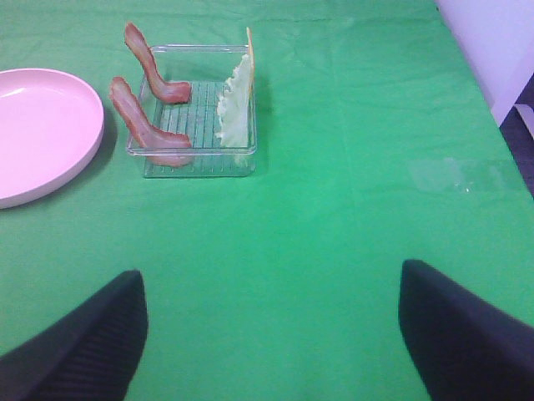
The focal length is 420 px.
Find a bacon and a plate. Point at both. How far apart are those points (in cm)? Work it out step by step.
Bacon: pixel (169, 92), depth ≈ 53.2 cm
Plate: pixel (51, 109), depth ≈ 51.0 cm
Difference across the image ≈ 14.0 cm
Depth difference = 53.2 - 51.0 = 2.2 cm
Distance = √(difference across the image² + depth difference²) = √(14.0² + 2.2²) = 14.2 cm
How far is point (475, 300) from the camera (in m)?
0.09
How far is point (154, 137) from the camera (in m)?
0.46
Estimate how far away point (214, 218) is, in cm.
42.6
